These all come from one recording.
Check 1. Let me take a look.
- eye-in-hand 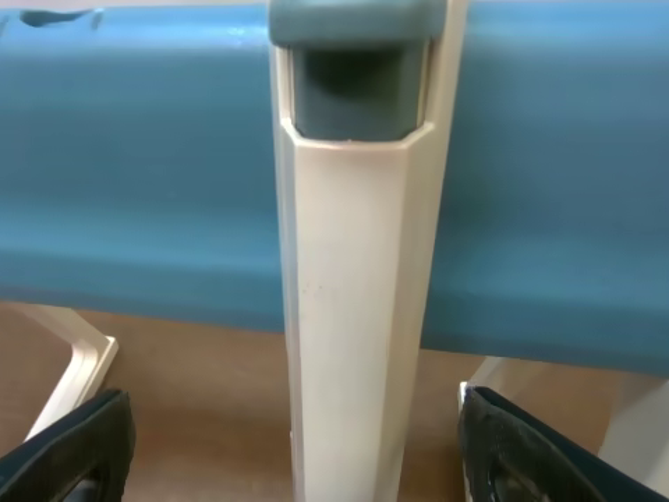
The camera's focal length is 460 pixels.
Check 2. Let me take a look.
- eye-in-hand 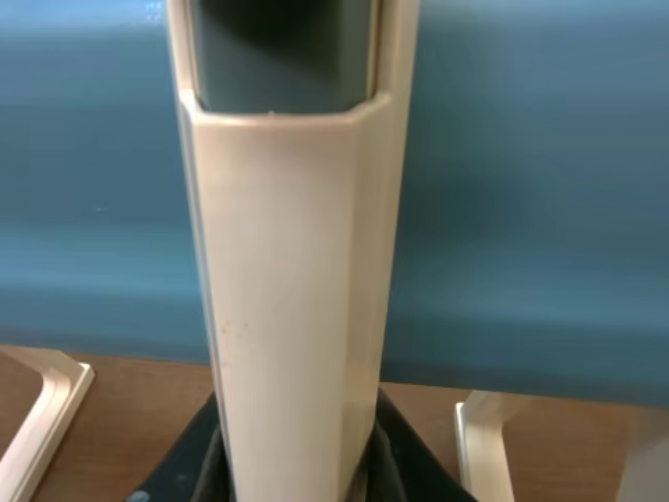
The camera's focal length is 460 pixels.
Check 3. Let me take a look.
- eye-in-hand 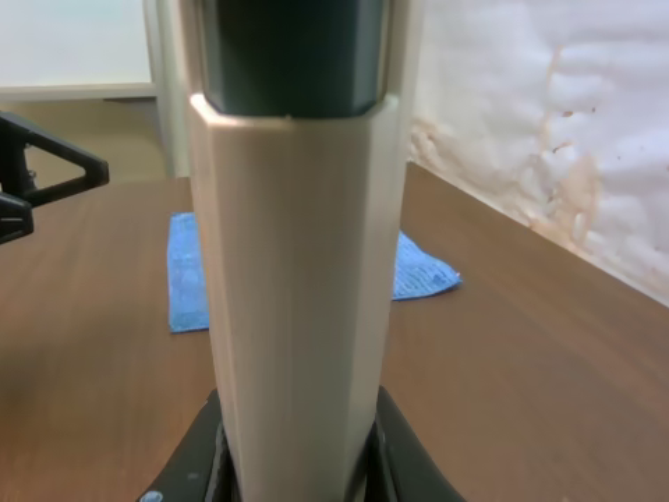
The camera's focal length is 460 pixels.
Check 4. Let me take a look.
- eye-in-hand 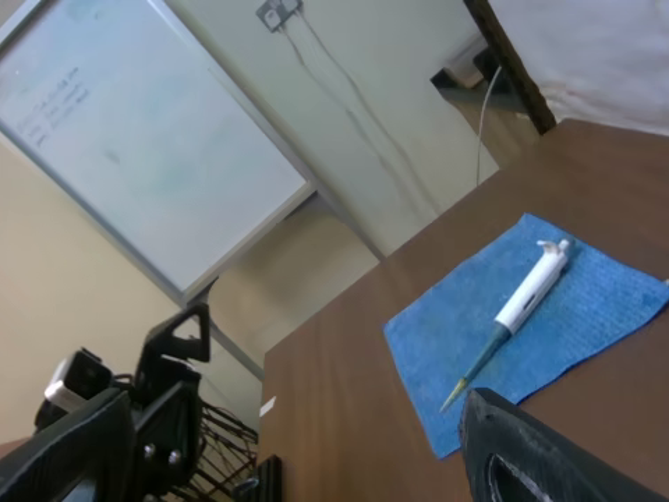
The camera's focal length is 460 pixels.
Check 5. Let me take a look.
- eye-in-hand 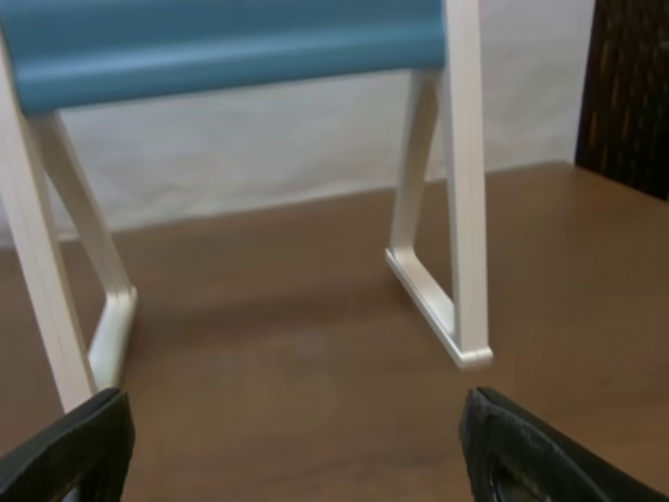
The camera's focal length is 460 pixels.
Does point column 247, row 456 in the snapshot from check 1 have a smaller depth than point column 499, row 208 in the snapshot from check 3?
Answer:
Yep.
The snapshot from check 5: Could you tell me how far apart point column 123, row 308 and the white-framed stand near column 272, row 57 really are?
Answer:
269 millimetres.
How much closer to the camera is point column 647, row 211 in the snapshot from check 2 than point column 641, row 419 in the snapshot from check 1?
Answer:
41 millimetres.
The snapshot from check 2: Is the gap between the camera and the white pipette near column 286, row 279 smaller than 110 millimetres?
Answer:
Yep.
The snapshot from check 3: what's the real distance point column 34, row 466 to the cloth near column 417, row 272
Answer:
395 millimetres.
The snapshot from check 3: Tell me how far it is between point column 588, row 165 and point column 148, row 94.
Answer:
1194 millimetres.
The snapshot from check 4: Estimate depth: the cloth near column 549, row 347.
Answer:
546 millimetres.
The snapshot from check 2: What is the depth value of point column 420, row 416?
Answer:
315 millimetres.
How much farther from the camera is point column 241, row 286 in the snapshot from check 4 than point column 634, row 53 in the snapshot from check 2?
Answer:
1697 millimetres.
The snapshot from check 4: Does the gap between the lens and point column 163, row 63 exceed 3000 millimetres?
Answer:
Nope.
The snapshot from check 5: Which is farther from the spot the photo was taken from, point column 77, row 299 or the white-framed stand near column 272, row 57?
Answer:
Point column 77, row 299.
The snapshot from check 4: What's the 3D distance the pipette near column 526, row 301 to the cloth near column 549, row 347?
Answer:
65 millimetres.
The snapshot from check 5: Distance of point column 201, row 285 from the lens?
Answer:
465 millimetres.
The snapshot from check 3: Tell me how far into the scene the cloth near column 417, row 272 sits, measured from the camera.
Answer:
523 millimetres.
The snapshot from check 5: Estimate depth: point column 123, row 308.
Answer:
408 millimetres.
